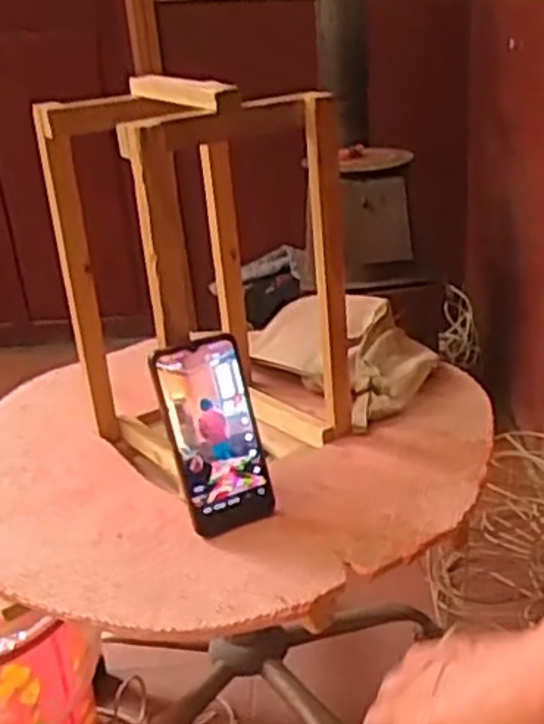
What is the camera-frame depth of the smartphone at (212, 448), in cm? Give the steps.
Edges: (189, 342), (238, 528)
True span across the view ≈ 16.3 cm
Apparent span = √((238 − 189)² + (528 − 342)²) = 192 px
Focal length ≈ 840 px
Distance from the camera = focal length × true span / apparent span = 840 × 16.3 / 192 = 71.3 cm
